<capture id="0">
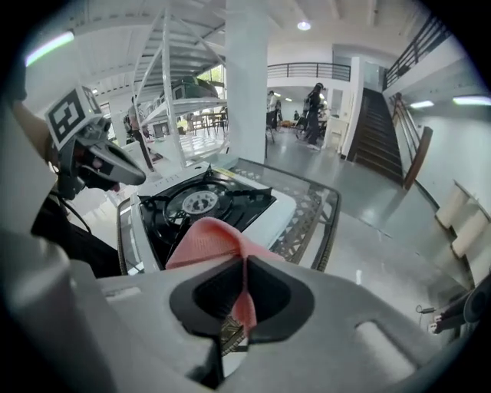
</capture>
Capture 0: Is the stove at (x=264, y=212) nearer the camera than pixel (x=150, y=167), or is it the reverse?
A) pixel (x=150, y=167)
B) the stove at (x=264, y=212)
B
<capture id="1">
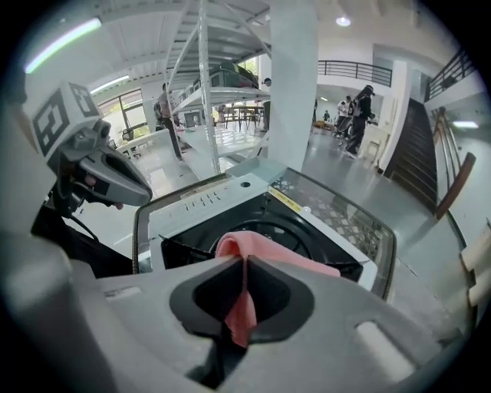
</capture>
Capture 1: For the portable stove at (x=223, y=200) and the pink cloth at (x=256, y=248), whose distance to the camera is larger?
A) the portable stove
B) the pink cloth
A
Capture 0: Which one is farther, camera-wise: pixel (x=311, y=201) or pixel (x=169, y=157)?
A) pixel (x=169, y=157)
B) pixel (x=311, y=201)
A
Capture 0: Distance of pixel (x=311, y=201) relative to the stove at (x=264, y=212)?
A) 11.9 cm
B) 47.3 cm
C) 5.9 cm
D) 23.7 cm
D
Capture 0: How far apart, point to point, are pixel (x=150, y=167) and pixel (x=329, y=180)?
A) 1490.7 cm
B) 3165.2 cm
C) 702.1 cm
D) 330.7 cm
D
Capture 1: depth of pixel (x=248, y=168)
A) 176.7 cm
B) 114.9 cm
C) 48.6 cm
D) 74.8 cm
C
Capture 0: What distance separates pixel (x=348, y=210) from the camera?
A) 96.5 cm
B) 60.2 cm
A
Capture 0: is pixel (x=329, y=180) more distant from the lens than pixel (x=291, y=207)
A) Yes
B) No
A
